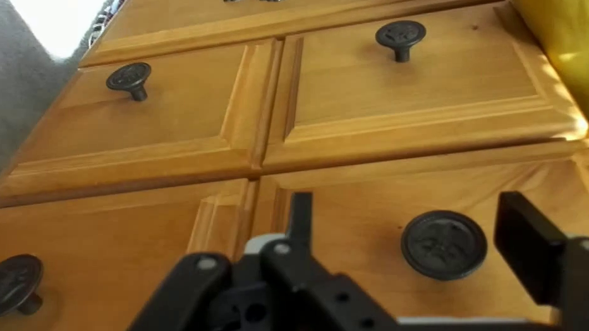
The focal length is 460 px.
Input: The round drawer knob seen at <444, 246> is how far from the camera in millimeters? A rough figure will do.
Output: 177 millimetres
Input: Is it more than 100 millimetres from the camera to the surface at <21, 288>? Write 1 for yes and 0 for no.
Output: 1
Input: What is the distance between the camera and the surface at <399, 16> in millimeters? A rough figure will do.
Output: 348 millimetres
Input: How far away does the surface at <8, 68> sit from the point where this was shot in millimeters? A rough figure will do.
Output: 909 millimetres
Input: Looking at this photo, what's the depth of the surface at <436, 295> in millimeters? A rough figure will do.
Output: 178 millimetres
